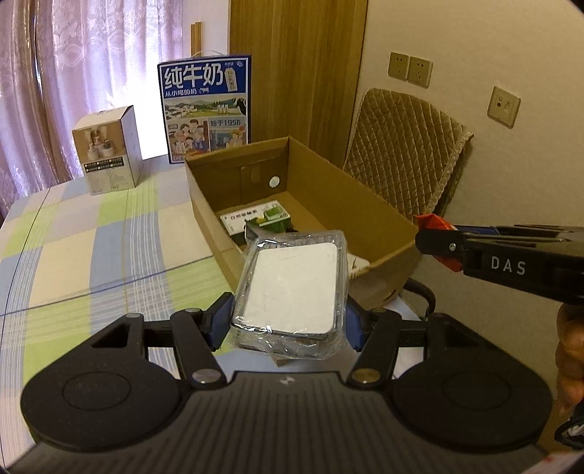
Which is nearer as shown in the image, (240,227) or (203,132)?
(240,227)

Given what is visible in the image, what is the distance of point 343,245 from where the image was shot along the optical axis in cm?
15.7

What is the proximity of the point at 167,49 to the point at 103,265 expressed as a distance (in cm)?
129.0

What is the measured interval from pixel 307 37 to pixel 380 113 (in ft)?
1.128

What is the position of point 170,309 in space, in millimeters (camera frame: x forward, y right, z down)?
(360, -169, 109)

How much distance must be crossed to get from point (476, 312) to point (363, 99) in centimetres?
82.2

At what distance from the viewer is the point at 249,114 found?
24.39 inches

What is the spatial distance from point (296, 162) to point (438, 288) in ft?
2.323

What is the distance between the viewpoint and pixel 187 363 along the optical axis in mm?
66

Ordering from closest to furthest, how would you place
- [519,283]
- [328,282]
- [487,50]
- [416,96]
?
[519,283]
[328,282]
[487,50]
[416,96]

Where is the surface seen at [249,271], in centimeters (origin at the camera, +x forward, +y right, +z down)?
(16.3, -2.3, 2.3)

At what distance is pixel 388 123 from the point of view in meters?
0.786

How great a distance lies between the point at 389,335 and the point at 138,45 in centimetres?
158.0

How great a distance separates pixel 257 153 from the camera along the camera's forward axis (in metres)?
0.494

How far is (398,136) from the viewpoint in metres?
0.769

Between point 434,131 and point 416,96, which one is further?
point 416,96

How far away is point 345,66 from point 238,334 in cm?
97.9

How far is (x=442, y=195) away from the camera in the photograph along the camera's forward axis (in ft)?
2.378

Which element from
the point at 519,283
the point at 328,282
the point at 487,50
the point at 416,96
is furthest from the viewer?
the point at 416,96

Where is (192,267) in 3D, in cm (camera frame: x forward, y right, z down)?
(42.3, -15.5, 5.5)

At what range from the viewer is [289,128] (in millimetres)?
891

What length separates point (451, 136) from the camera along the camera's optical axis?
1.973ft
